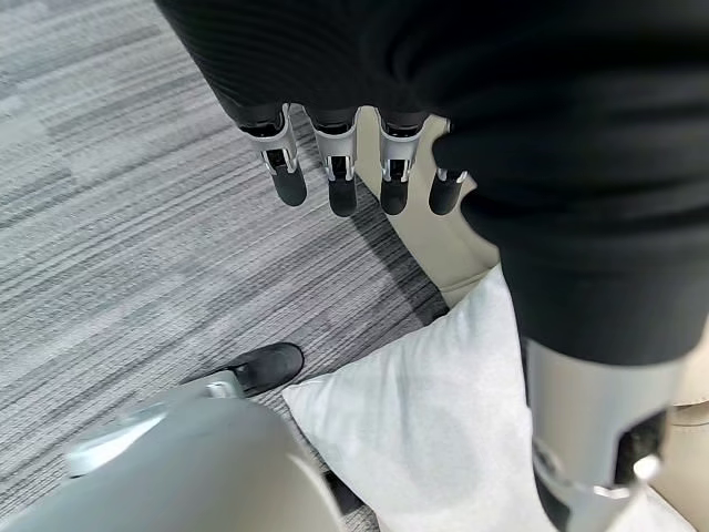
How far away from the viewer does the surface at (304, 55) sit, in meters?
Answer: 0.069 m.
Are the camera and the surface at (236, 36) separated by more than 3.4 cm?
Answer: Yes.
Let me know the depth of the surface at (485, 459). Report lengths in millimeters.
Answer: 362 mm.
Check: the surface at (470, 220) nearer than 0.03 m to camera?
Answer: No.
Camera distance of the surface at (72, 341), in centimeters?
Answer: 52.7 cm.
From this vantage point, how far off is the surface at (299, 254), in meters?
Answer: 0.623 m.
